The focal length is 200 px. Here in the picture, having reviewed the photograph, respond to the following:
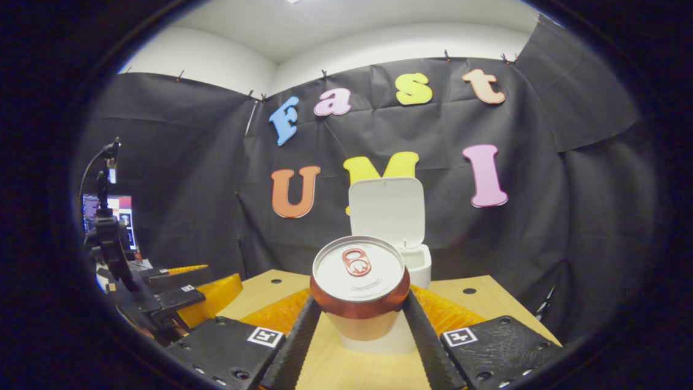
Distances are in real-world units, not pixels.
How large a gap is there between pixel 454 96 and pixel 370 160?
57.9cm

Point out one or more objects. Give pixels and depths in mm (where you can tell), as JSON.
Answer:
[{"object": "red pop can", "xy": [359, 276], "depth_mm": 102}, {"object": "screen", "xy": [125, 216]}, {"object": "bin", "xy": [415, 262], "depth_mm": 432}]

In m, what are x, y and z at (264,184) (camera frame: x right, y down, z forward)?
(-0.480, -0.069, 1.063)

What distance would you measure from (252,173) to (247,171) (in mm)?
47

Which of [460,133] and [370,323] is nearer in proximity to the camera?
[370,323]

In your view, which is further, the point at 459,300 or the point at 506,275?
the point at 506,275

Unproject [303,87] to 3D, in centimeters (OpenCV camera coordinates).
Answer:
(-31.3, -83.6, 112.5)

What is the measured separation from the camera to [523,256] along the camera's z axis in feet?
1.808

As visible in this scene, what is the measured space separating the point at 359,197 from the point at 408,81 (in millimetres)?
841

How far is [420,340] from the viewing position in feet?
0.212

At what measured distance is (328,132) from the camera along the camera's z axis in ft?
3.258

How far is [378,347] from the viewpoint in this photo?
0.294m

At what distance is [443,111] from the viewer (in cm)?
76.9

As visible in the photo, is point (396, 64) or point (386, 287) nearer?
point (386, 287)

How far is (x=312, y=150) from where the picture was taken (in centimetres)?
100.8

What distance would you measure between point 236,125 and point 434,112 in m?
1.186

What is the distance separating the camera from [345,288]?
0.316ft

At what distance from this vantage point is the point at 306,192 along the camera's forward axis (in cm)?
97.7
